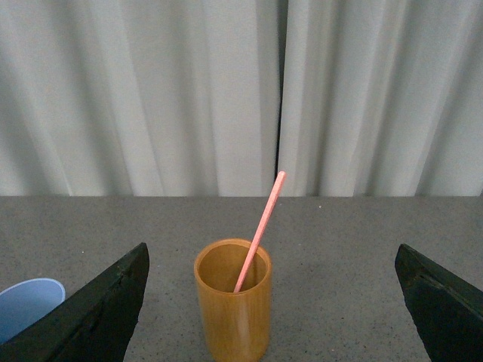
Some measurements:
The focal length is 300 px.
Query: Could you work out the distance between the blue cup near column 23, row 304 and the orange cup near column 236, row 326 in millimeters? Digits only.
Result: 229
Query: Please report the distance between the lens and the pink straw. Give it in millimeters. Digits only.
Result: 307
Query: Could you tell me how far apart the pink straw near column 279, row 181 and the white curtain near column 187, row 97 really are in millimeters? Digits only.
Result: 351
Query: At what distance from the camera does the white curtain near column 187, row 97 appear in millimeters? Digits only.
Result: 581
